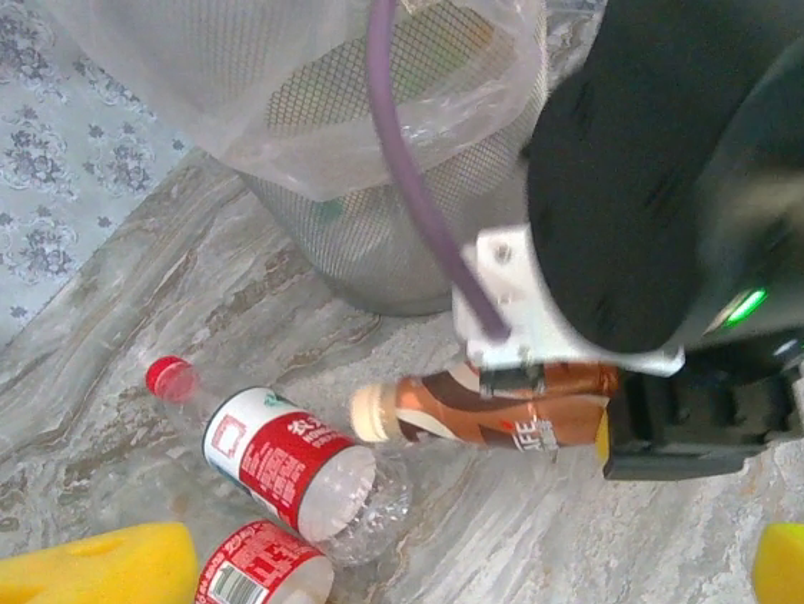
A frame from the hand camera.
Query: Tell me how far the end effector's fingertips are from the brown bottle at pixel (x=439, y=404). In centimeters, please. Return JSON.
Result: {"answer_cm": 19.3}
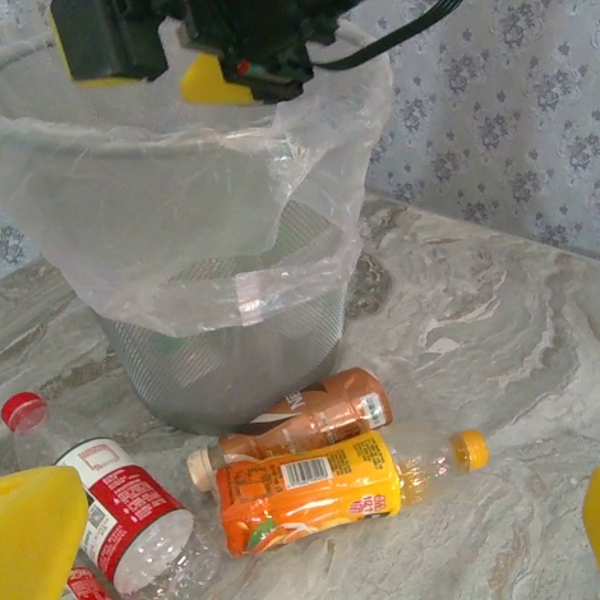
Query: Tell me how far the end effector's fingertips are from the brown bottle at pixel (x=336, y=409). In centimeters, please. Return JSON.
Result: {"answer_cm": 30.0}
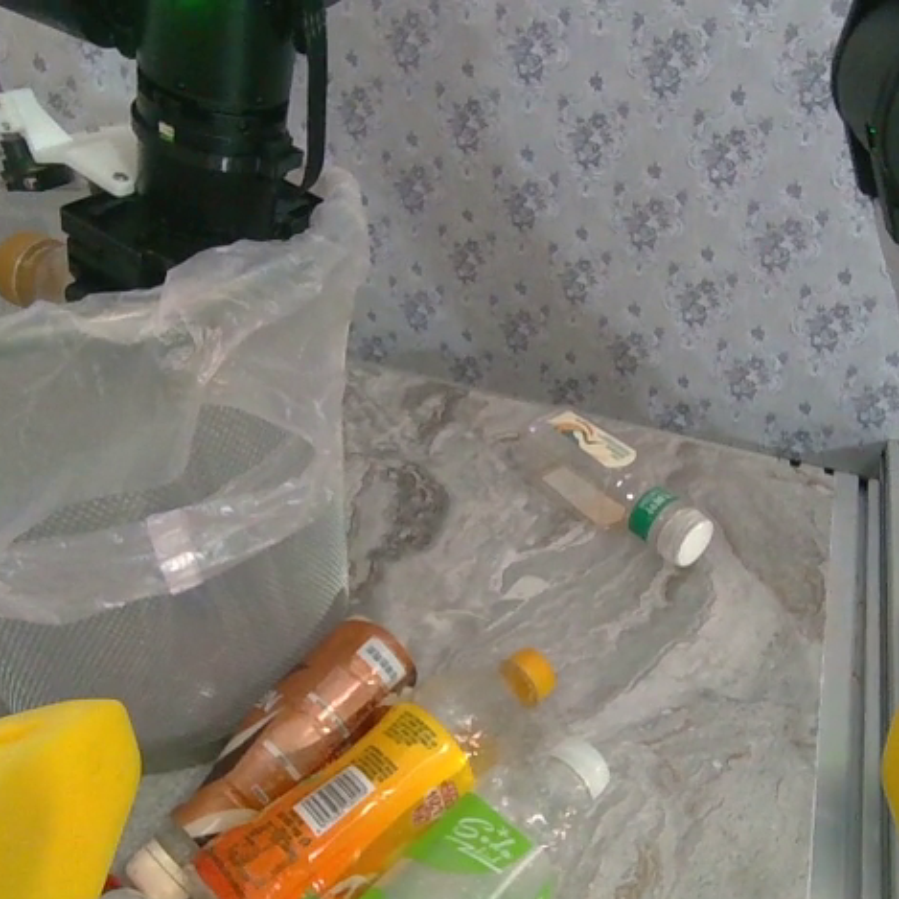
Query: Tell me how far the end effector's fingertips are from the orange cap at pixel (x=530, y=671). In centimeters, please. Return JSON.
Result: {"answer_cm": 33.8}
